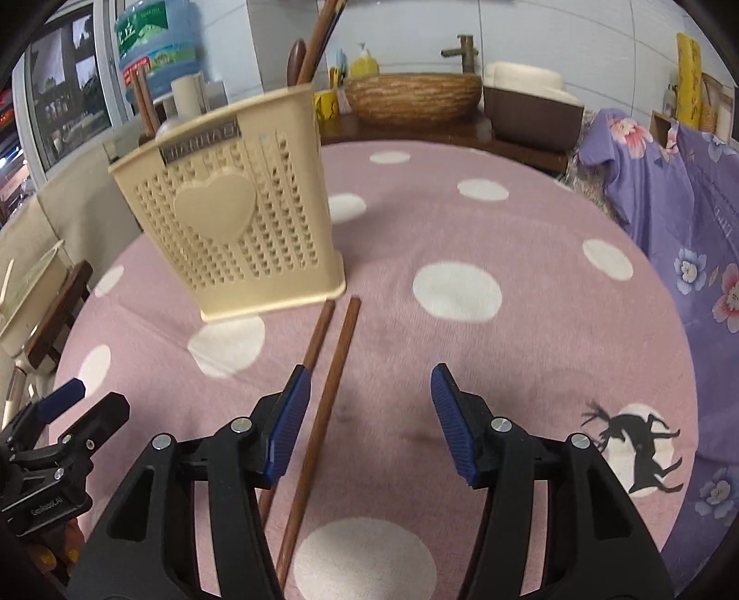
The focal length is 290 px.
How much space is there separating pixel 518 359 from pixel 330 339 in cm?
12.8

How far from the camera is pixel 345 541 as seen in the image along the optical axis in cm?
10.2

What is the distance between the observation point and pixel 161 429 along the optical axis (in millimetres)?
149

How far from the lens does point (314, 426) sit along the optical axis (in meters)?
0.149

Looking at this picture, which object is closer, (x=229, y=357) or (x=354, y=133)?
(x=229, y=357)

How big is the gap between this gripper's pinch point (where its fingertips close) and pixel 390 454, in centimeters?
4.9

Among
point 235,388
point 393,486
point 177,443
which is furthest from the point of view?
point 235,388

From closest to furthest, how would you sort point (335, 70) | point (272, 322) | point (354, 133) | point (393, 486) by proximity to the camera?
1. point (393, 486)
2. point (272, 322)
3. point (354, 133)
4. point (335, 70)

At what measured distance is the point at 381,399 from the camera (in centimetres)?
15.9

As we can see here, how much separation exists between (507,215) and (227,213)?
0.278 m

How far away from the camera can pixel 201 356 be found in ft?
0.635

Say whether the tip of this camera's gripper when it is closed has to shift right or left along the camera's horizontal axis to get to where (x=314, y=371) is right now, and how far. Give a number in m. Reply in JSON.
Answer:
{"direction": "left", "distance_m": 0.037}

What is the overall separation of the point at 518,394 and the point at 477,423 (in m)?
0.092

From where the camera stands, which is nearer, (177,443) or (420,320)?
(177,443)

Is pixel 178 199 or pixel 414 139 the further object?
pixel 414 139

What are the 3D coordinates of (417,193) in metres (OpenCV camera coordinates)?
(0.059, -0.130, 0.334)

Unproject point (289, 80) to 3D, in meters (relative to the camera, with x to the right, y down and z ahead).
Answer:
(-0.054, -0.146, 0.144)

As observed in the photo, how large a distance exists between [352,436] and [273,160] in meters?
0.159

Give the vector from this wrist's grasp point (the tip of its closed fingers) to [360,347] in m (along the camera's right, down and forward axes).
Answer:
(-0.008, -0.004, 0.058)

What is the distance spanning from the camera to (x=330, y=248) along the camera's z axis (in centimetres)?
19.3

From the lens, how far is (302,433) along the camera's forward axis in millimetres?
148

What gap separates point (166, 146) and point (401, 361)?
19.5cm

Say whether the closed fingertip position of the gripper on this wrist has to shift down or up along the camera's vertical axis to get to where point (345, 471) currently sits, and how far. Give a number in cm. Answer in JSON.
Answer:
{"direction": "down", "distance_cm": 5.6}

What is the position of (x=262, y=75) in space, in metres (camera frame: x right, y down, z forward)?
(-0.313, -0.647, 0.590)

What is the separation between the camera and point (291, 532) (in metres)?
0.104

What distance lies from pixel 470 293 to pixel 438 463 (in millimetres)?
128

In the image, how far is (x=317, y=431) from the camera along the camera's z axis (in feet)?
0.479
